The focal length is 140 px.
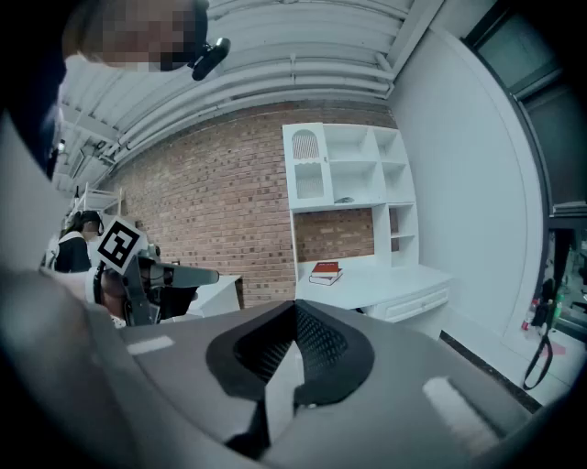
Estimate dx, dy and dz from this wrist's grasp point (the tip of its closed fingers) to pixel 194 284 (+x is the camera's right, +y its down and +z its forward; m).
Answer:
(-0.148, 0.029, 0.071)

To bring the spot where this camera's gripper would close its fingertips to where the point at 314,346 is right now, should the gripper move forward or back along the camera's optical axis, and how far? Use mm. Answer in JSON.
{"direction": "back", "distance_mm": 33}

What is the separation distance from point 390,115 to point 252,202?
1.85m

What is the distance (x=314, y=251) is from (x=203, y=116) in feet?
6.56

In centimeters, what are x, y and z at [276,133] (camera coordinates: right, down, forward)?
(-19.3, -96.5, 119.4)

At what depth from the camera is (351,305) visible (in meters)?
0.56

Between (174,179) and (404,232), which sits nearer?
(404,232)

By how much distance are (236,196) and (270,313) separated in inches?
51.82

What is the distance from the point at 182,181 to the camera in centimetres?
123.2

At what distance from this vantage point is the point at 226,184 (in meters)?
1.22

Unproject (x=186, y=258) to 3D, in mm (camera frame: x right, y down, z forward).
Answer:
(-1176, 298, 1250)

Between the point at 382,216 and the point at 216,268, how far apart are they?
1546 millimetres

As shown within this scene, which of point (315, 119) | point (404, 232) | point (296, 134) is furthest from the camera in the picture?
point (315, 119)

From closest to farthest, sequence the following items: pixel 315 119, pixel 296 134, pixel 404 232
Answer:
pixel 296 134
pixel 404 232
pixel 315 119

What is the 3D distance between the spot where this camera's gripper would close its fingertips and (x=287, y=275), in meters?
1.17

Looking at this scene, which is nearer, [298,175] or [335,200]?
[298,175]

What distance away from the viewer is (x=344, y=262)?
1124mm

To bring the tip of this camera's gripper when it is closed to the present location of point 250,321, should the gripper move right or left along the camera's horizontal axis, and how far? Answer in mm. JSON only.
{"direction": "left", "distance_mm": 19}

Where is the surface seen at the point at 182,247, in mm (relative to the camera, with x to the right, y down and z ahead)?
(-1235, 181, 1249)

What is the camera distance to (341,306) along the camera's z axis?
56.5 centimetres

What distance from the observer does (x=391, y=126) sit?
1157mm

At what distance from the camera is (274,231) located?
3.986 ft

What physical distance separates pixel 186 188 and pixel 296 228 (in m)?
1.26

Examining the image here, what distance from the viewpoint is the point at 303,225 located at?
3.967 feet

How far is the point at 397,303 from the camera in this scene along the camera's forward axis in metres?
0.55

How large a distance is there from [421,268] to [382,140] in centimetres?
113.3
